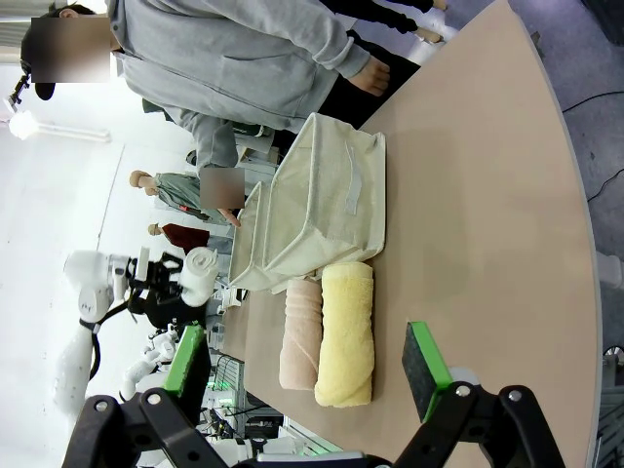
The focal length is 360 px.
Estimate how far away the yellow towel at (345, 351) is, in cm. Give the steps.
Real size ≈ 21.0 cm
Opposite edges: (342, 407), (351, 263)
Size in the image = sqrt((351 - 342)^2 + (407 - 263)^2) = 144 px
Distance from the camera = focal length * real size / size in the image = 360 * 21.0 / 144 = 52.5 cm
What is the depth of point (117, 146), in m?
5.008
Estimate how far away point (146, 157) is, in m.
5.204
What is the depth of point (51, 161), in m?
4.383
